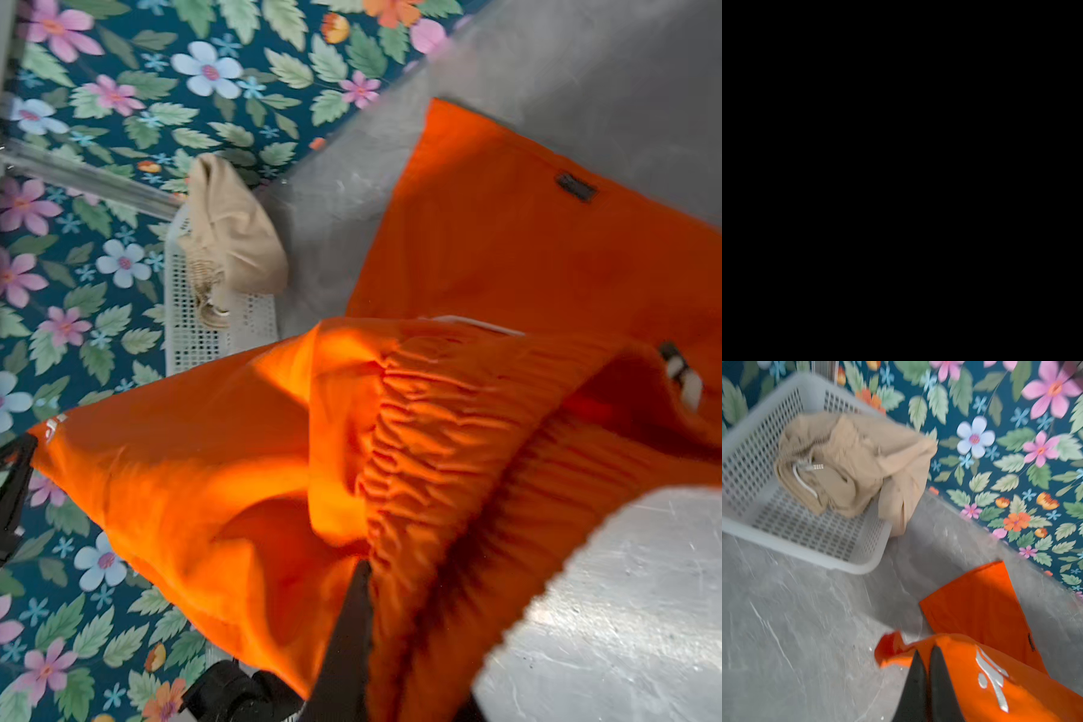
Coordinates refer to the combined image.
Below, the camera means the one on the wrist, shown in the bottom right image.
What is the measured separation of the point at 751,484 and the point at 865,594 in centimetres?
26.7

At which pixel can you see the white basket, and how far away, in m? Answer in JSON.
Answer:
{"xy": [746, 464], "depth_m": 0.368}

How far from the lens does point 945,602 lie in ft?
1.533

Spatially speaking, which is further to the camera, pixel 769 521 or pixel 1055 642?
pixel 1055 642

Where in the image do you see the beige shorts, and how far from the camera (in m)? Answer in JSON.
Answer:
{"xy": [846, 461], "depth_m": 0.438}

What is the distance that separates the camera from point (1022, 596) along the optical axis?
56.1 centimetres

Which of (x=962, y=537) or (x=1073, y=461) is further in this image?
(x=962, y=537)

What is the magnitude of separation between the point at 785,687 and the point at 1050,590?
0.737 meters

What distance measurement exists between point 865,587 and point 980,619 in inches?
11.30

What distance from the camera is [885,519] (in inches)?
14.95

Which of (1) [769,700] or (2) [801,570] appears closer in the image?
(1) [769,700]

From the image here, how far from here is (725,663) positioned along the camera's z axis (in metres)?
0.321

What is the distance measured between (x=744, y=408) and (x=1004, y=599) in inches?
26.82

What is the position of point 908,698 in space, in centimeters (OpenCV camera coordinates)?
(0.2, 4.7, 6.4)

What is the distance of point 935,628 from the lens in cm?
43.5

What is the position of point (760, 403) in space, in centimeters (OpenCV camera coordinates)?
(-23.1, -21.6, 37.5)

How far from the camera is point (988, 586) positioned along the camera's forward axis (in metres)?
0.527

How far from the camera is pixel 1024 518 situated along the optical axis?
1.811 feet

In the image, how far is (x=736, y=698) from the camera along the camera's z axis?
310mm

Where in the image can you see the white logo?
(992, 673)
